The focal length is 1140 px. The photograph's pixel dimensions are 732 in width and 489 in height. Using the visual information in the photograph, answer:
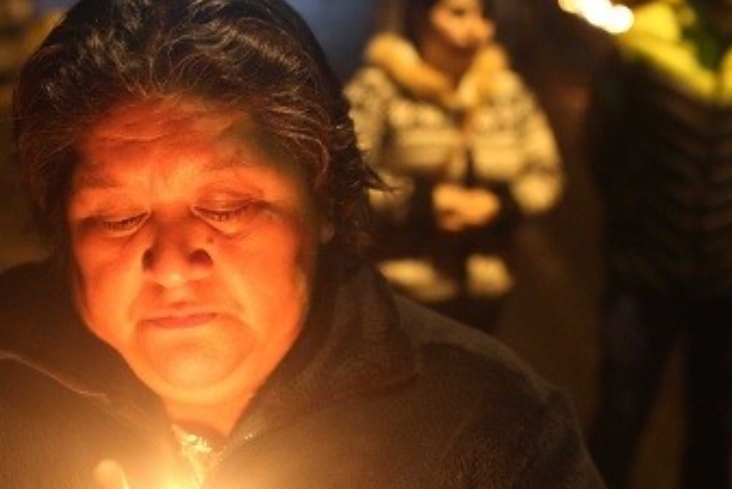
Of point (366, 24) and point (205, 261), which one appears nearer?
point (205, 261)

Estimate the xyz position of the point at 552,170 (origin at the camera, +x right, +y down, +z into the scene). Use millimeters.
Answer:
(724, -285, 4431)

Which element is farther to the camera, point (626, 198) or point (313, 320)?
point (626, 198)

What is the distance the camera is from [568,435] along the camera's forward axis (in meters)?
1.75

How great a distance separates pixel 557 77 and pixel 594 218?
850 centimetres

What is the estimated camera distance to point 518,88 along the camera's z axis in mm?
4397

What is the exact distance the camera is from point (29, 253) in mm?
7871

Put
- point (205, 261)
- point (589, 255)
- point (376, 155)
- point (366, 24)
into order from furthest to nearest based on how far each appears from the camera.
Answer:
point (366, 24), point (589, 255), point (376, 155), point (205, 261)

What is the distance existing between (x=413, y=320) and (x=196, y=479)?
0.44m

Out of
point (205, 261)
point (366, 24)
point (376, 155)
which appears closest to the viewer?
point (205, 261)

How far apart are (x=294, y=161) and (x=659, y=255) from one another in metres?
2.92

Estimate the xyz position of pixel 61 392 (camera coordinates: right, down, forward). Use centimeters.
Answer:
(-45, 22, 170)

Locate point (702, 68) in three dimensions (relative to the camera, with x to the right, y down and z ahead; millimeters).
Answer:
(1206, -629, 4105)

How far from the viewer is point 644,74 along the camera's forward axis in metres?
4.20

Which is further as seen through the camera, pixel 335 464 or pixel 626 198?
pixel 626 198

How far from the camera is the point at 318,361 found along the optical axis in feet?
5.52

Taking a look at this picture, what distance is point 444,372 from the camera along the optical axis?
178 centimetres

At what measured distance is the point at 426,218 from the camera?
4.17 meters

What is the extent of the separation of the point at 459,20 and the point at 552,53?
17.0 m

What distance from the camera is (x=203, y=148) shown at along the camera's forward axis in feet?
4.89

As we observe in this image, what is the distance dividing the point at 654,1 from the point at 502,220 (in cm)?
98

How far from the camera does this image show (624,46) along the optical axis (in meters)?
4.29

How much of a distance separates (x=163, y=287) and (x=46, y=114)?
302mm
